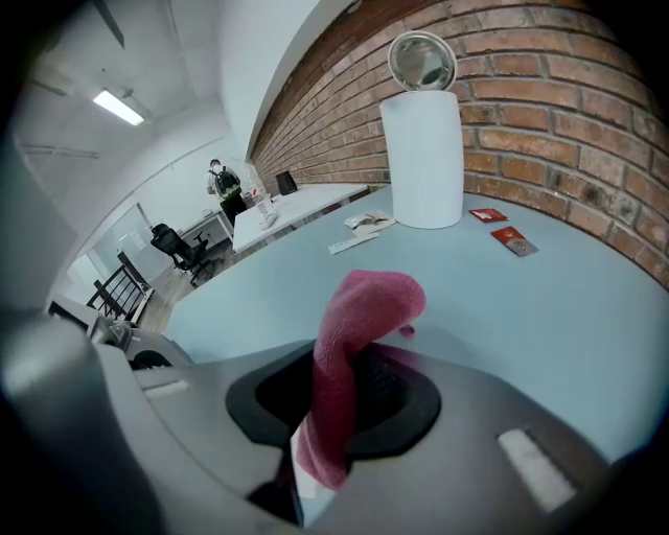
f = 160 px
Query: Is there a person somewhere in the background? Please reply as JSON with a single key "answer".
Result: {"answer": "yes"}
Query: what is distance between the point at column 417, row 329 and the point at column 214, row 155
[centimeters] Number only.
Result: 405.4
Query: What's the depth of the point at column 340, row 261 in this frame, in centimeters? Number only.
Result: 24.5
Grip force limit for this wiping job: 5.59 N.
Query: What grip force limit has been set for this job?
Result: The grip force limit is 5.59 N.
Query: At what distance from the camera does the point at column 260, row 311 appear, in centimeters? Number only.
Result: 20.3
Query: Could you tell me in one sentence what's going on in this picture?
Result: A gripper holds a pink cloth over a pale blue table beside a brick wall, with a white cylinder and small packets on the table and a person standing in the office behind.
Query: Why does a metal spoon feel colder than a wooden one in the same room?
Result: Metal conducts heat away from your hand faster than wood does.
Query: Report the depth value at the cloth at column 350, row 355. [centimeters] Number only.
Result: 9.0
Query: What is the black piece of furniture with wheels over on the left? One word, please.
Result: Chair
